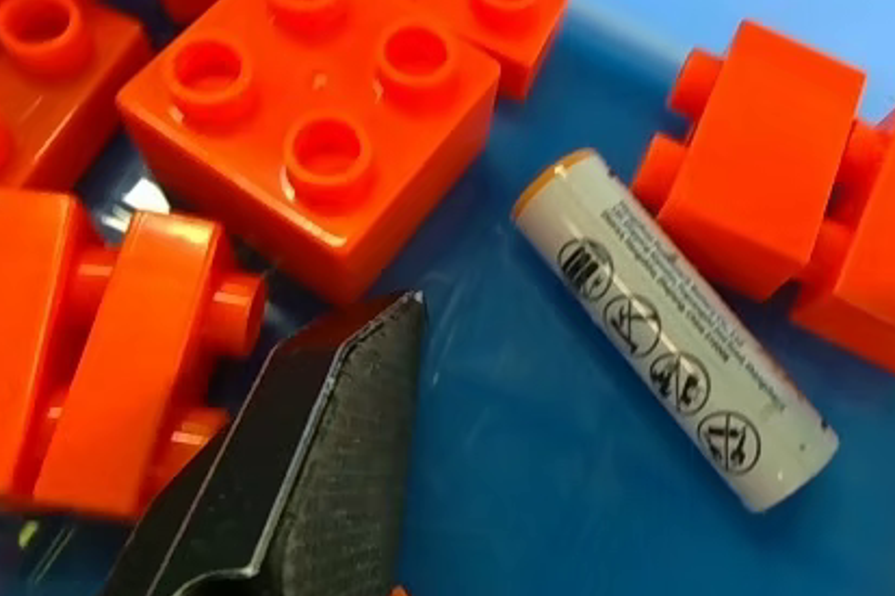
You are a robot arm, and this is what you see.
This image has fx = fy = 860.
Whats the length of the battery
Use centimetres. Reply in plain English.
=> Measured along its longest side, the battery is about 4.8cm.
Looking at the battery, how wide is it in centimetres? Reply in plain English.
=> The breadth of the battery is about 1.3cm.
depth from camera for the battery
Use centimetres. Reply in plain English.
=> From where the picture was taken, the battery is about 10.1cm away.
